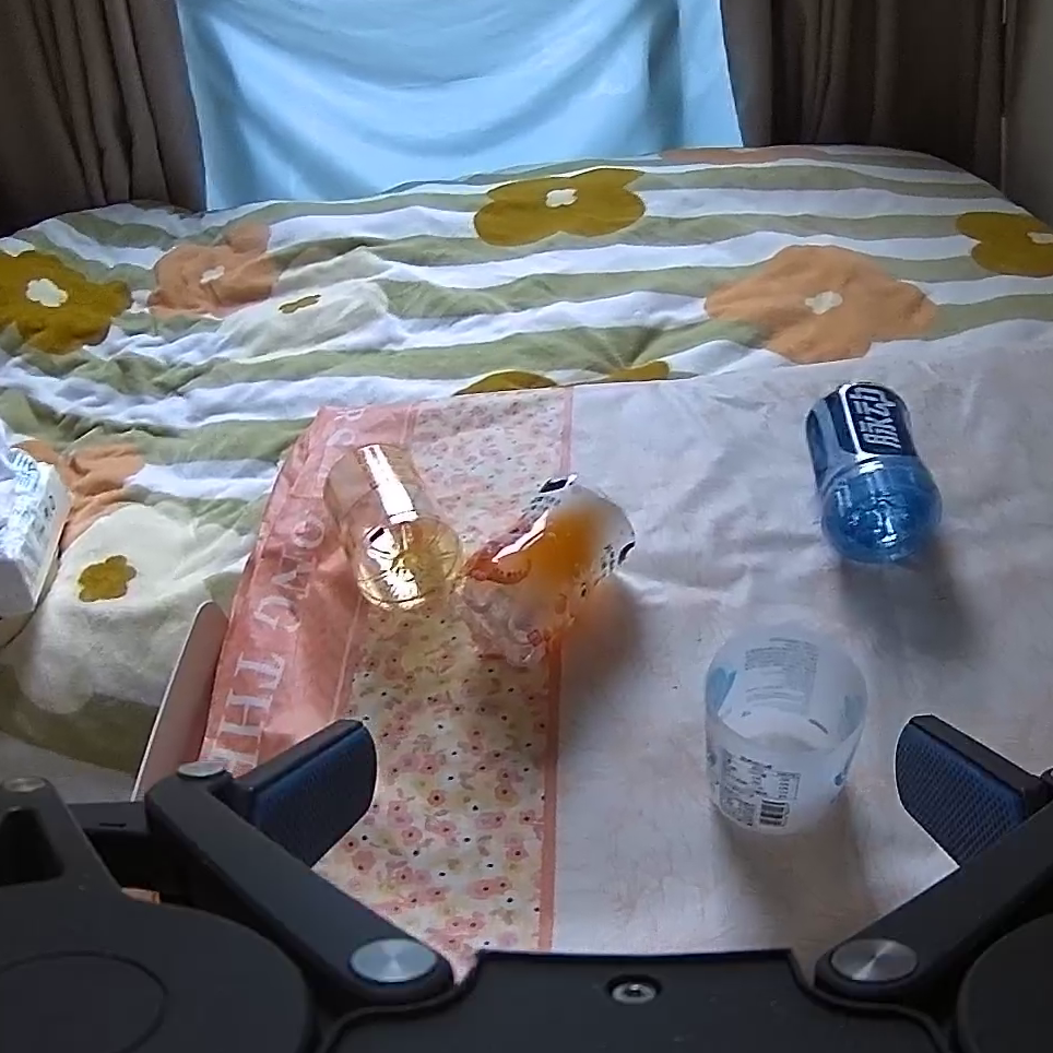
**Question:** Does the blue cup at (874, 474) measure more than 10 cm in width?
(A) Yes
(B) No
**Answer:** B

**Question:** In the photo, is the blue cup at (874, 474) further right or further left than the orange-labelled cup at (552, 572)?
(A) right
(B) left
**Answer:** A

